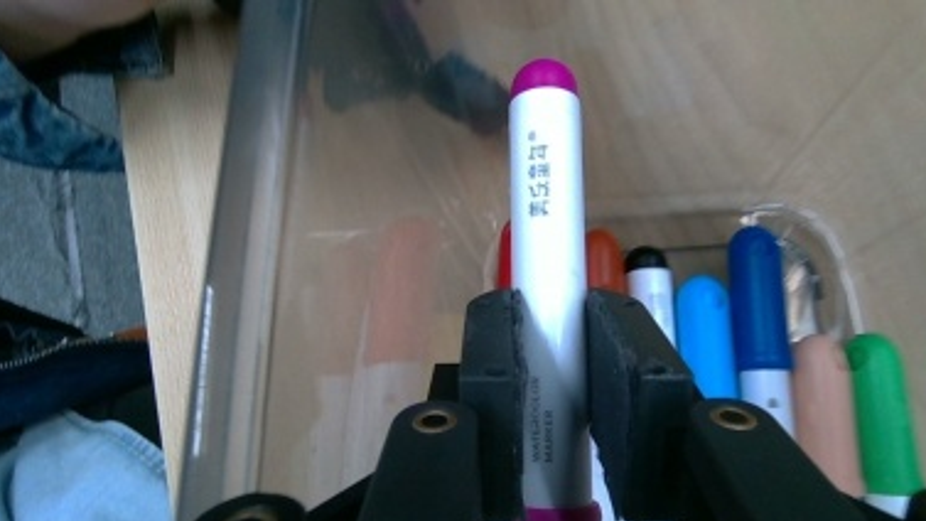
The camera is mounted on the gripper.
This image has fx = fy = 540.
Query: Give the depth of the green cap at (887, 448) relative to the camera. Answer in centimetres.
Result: ~15.3 cm
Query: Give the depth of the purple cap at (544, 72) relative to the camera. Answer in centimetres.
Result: ~12.5 cm
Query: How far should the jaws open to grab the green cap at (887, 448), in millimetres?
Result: ~14 mm
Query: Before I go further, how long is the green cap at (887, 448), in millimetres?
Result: ~46 mm
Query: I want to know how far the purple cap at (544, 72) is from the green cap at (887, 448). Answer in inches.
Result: ~5.6 in
